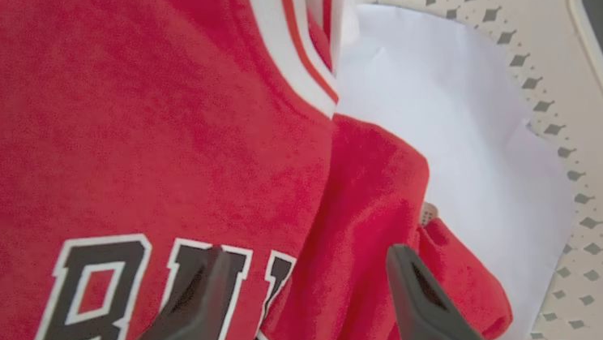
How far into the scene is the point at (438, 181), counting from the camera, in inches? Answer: 9
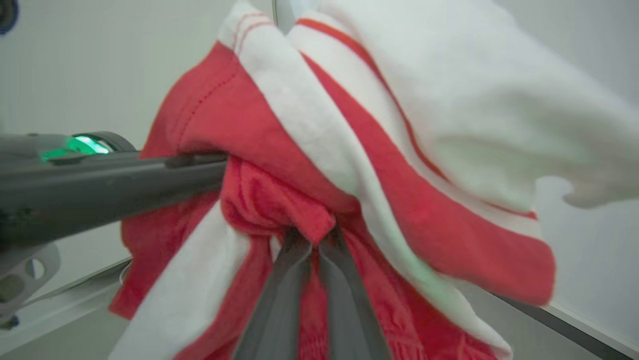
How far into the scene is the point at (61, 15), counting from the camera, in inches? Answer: 15
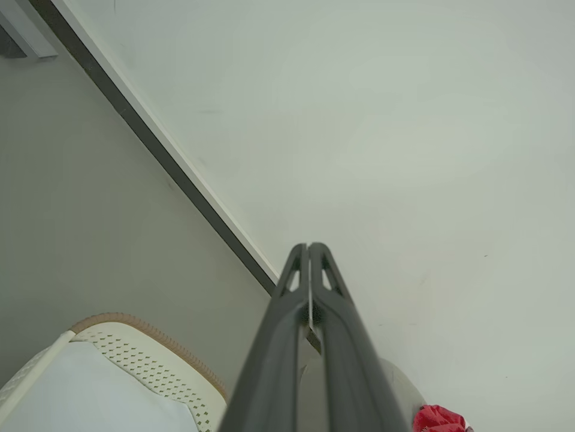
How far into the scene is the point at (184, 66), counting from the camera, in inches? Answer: 23
